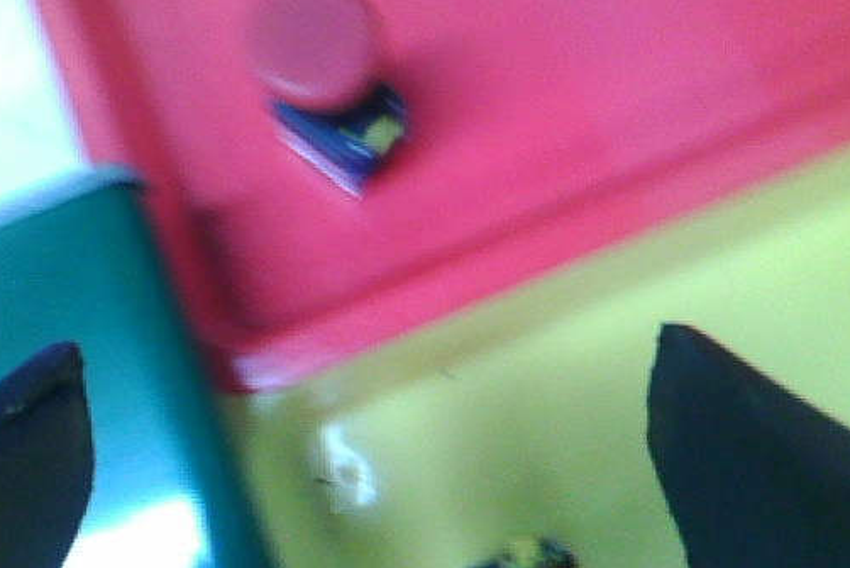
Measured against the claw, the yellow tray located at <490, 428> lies right.
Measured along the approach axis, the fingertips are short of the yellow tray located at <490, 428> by 4.9 in.
